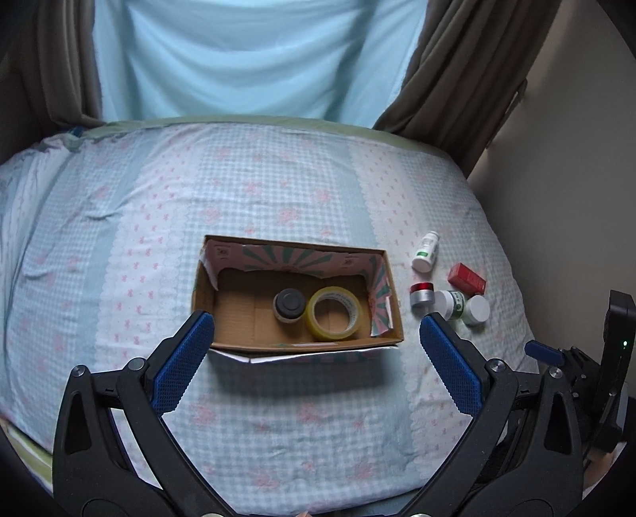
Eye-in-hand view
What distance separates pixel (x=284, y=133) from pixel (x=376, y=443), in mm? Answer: About 784 mm
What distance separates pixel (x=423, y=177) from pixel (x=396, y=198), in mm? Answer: About 172 mm
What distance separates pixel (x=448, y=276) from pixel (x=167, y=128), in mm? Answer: About 895 mm
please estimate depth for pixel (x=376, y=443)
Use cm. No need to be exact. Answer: About 31 cm
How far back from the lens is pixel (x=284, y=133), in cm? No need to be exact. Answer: About 67 cm
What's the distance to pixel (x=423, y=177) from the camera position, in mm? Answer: About 714 mm
